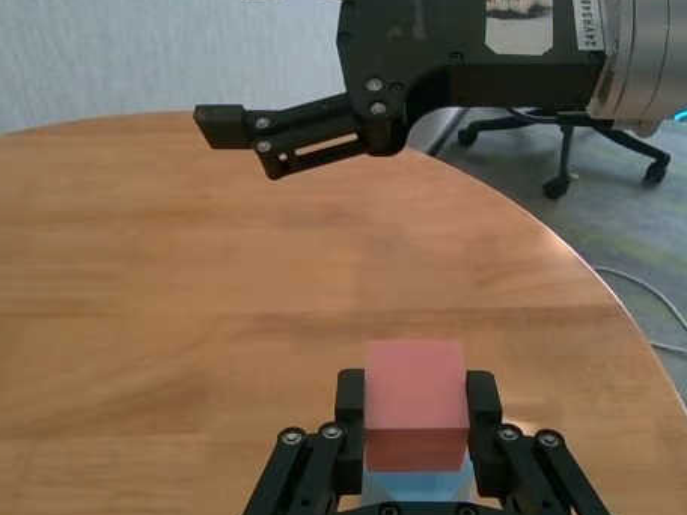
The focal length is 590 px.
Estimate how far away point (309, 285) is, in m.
0.35
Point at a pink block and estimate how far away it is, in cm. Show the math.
Position in the image: (418, 419)
Edges: (416, 341), (416, 470)
Span in the image = 470 - 341 = 129 px
True span ~ 3.8 cm
Depth = focal length * true span / span in the image = 590 * 3.8 / 129 = 17.4 cm
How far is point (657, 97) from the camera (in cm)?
21.1
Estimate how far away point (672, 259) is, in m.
1.51
